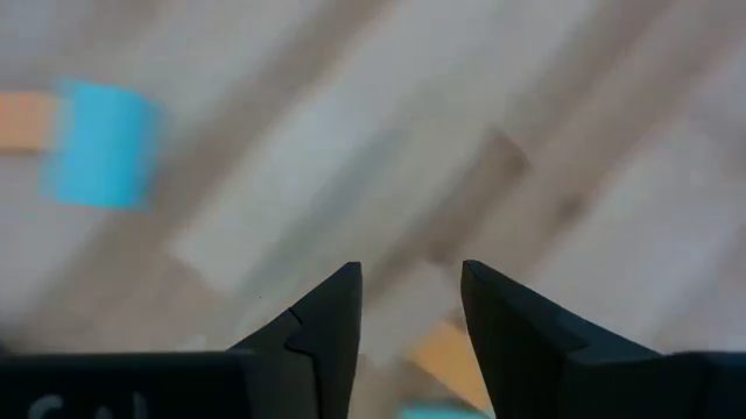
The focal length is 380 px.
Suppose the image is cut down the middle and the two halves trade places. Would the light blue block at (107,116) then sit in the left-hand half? no
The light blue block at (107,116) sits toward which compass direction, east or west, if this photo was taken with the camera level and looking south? east
